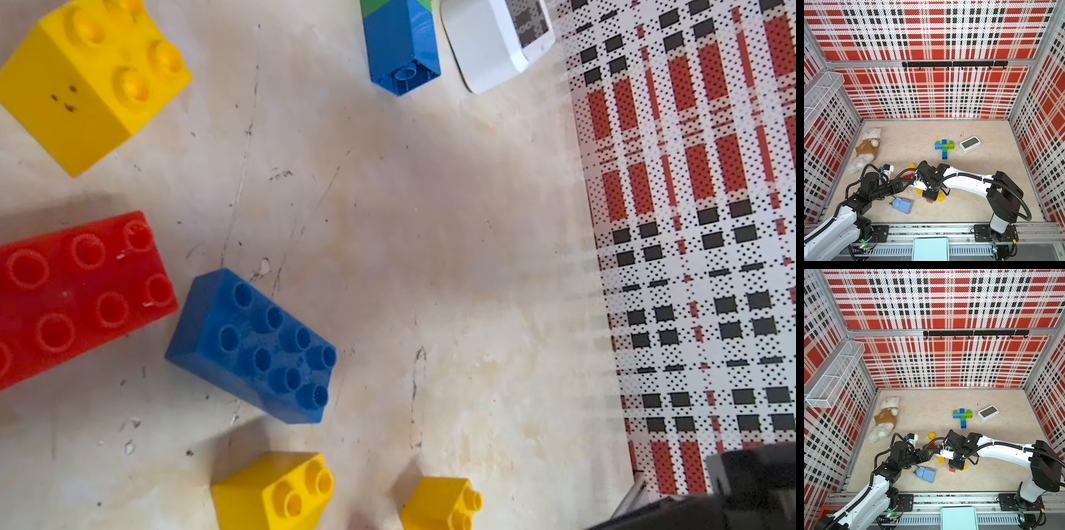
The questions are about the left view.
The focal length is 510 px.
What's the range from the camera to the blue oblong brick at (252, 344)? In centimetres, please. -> 18.3
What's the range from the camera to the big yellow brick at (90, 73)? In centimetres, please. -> 13.0
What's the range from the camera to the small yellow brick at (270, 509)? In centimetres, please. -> 16.6
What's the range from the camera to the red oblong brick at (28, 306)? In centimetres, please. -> 12.9
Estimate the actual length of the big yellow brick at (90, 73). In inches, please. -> 1.9
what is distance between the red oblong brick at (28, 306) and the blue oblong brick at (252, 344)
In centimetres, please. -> 7.3
